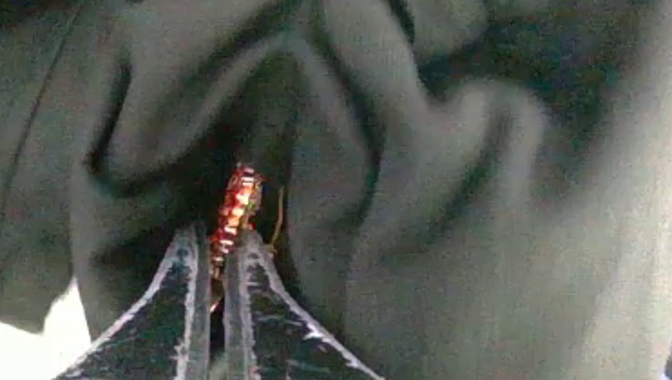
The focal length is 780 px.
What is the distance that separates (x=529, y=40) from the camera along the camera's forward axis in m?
0.149

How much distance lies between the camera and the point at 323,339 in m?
0.094

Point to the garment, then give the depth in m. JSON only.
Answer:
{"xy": [466, 42], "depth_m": 0.149}

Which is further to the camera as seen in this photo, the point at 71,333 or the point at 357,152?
the point at 71,333

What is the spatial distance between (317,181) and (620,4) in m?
0.062

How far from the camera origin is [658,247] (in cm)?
15.1

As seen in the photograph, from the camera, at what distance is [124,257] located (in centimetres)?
14.2

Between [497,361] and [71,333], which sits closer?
[497,361]

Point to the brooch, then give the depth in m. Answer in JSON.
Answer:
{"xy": [240, 205], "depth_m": 0.142}

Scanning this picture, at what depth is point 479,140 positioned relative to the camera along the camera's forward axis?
0.459ft

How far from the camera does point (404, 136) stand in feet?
0.450

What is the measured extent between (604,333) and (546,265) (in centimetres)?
1.8

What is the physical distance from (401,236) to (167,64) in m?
0.050

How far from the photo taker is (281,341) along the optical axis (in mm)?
92

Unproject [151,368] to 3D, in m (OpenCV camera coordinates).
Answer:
(-0.020, 0.019, 0.083)

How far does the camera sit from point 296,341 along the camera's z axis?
9.2cm

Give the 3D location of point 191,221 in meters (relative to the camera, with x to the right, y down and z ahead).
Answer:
(-0.027, 0.006, 0.145)

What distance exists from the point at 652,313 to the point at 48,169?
4.51 inches
